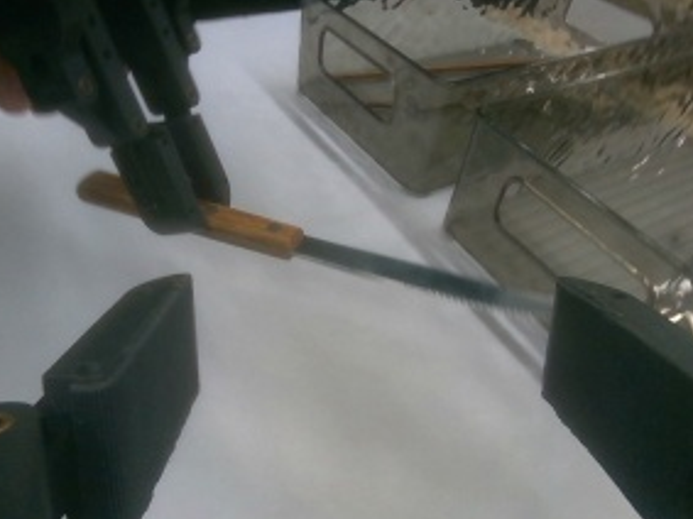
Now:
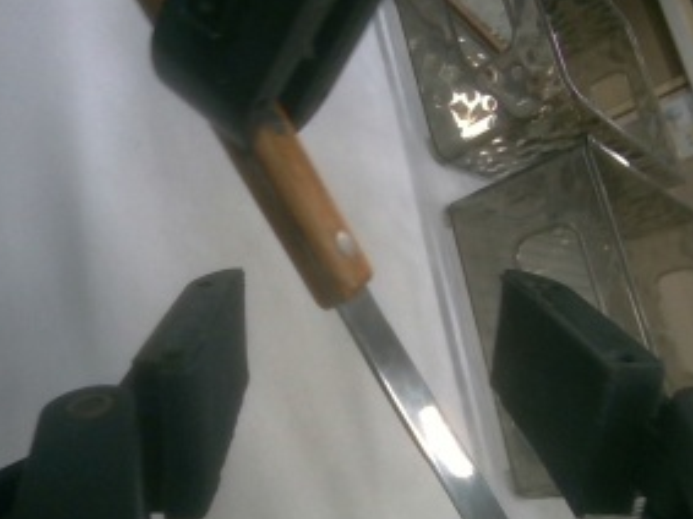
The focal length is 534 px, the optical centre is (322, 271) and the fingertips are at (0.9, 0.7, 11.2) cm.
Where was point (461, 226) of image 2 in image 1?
[461, 232]
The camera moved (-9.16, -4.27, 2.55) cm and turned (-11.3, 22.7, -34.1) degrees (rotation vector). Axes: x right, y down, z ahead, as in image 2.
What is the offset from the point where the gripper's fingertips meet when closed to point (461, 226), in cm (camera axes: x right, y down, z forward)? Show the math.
Match in image 1: (461, 232)
Lens distortion: small
Without the rotation = (461, 232) rotated by (11.3, -22.7, 34.1) degrees = (287, 155)
Shift in x = 287 - 461 = -174 px
Pixels from centre = 287 - 322 = -35 px
Depth = (focal length * move right - pixels from centre * move ahead) / shift = (534 * (-9.16) - (-35) * 2.55) / (-174) = (-4891.44 - (-89.25)) / (-174) = -4802.19 / (-174) = 27.6 cm
Right of the camera = (x - centre x) * depth / focal length = (461 - 322) * 27.6 / 534 = 7.2 cm
Down from the camera = (y - centre y) * depth / focal length = (226 - 271) * 27.6 / 534 = -2.3 cm
Offset = (right, down, depth) - fingertips = (7.2, -2.3, 27.6) - (0.9, 0.7, 11.2) = (6.3, -3.0, 16.4) cm
Between the fingers? no
